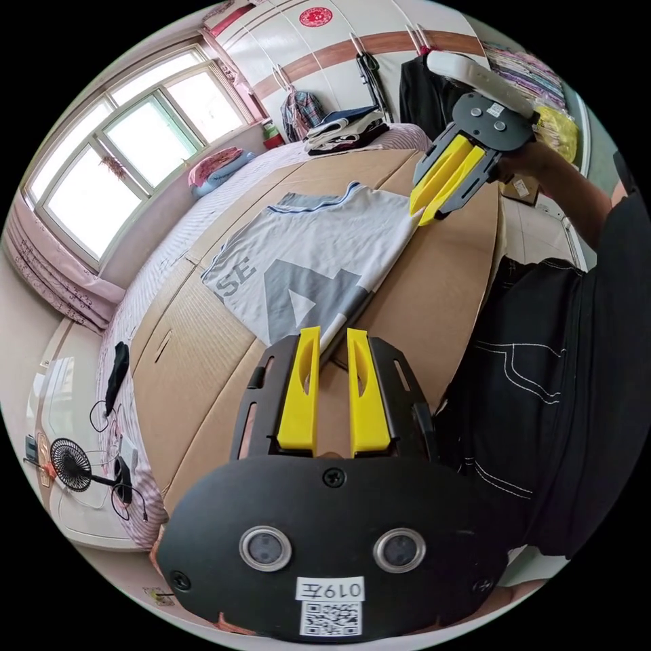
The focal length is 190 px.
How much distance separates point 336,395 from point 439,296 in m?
0.258

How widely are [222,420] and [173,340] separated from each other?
1.487 ft

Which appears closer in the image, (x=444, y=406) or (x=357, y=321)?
(x=444, y=406)

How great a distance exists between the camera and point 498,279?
29.3 cm

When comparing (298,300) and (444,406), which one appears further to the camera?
(298,300)

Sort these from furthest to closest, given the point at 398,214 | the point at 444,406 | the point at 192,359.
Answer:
the point at 192,359
the point at 398,214
the point at 444,406

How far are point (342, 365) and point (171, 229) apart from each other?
134.80 inches

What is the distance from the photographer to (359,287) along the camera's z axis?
0.360 metres

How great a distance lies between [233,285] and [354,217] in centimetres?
39.6

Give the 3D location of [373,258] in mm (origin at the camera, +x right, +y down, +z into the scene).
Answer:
(93, -153, 384)

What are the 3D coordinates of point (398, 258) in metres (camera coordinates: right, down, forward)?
(0.146, -0.152, 0.375)

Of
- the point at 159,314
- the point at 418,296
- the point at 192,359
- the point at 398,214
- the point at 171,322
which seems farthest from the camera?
the point at 159,314

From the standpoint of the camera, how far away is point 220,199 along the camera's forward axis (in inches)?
57.78

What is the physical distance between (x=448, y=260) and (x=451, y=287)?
2.80 inches

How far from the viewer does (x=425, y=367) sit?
28.2cm

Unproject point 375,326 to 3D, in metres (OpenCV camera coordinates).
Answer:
(0.082, -0.007, 0.337)

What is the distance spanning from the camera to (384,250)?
38.1 centimetres

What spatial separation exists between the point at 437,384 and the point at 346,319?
0.629 ft

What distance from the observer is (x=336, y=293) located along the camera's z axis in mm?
384

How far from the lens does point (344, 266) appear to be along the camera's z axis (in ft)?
1.331

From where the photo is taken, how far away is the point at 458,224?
361mm

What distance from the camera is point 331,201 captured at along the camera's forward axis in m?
0.528
